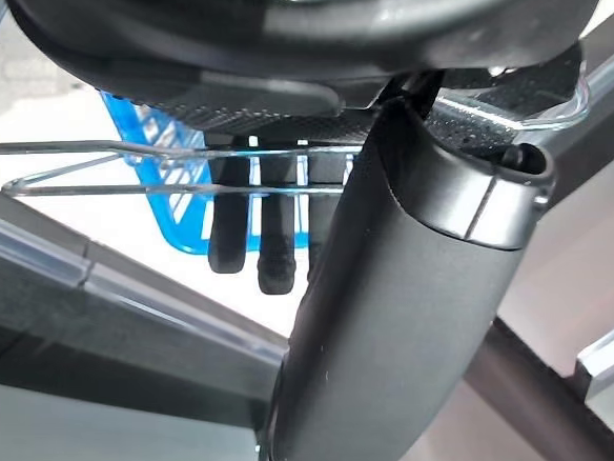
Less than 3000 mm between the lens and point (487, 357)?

Yes

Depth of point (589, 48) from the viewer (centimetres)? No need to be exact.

Roughly 77 cm

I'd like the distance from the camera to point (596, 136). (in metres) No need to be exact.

Roughly 0.84 m

